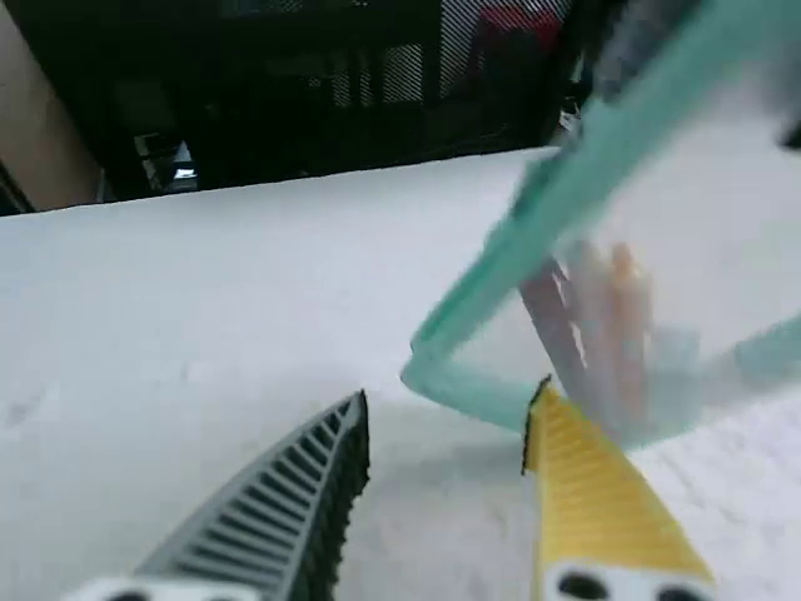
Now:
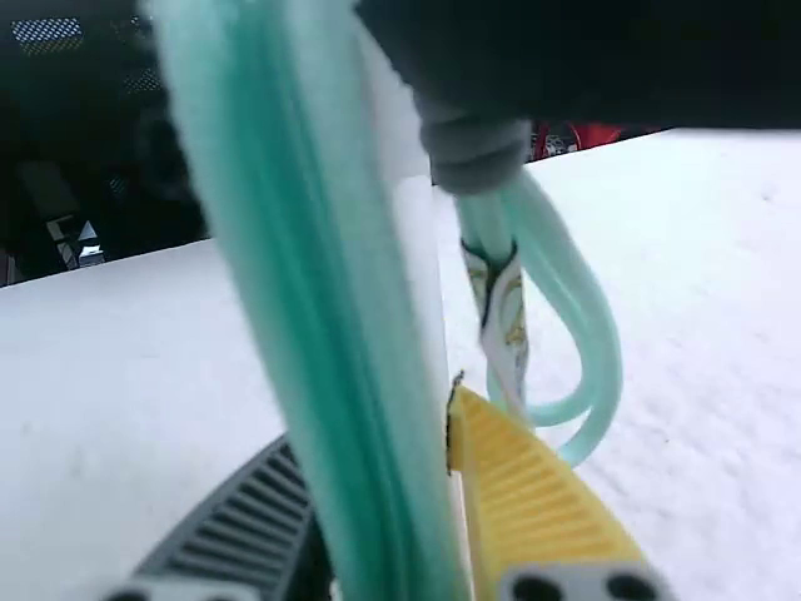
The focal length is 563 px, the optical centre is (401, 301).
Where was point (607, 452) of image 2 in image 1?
[680, 449]
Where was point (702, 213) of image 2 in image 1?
out of view
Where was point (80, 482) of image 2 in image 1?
[177, 398]
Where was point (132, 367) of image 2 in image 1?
[225, 296]
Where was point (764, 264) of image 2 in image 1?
out of view
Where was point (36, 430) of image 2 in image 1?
[139, 343]
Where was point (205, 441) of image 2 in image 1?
[291, 377]
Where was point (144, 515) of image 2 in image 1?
[233, 436]
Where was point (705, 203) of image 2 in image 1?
out of view
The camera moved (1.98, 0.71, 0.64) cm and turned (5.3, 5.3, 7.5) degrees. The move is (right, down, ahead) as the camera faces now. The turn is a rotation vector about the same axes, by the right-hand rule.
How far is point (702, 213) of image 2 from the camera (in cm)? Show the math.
In image 1: out of view, so can't triangulate
Estimated depth ≈ 46.3 cm
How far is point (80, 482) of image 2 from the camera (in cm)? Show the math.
In image 1: (177, 398)
Lens distortion: small
Corrected for the turn = (177, 398) rotated by (-5.3, -5.3, -7.5) degrees = (127, 492)
Shift in x = 127 - 80 = 47 px
Pixels from centre = 127 - 401 = -274 px
Depth = (focal length · move right - pixels from centre · move ahead) / shift = (563 · 1.98 - (-274) · 0.64) / 47 = (1114.74 - (-175.36)) / 47 = 1290.1 / 47 = 27.4 cm
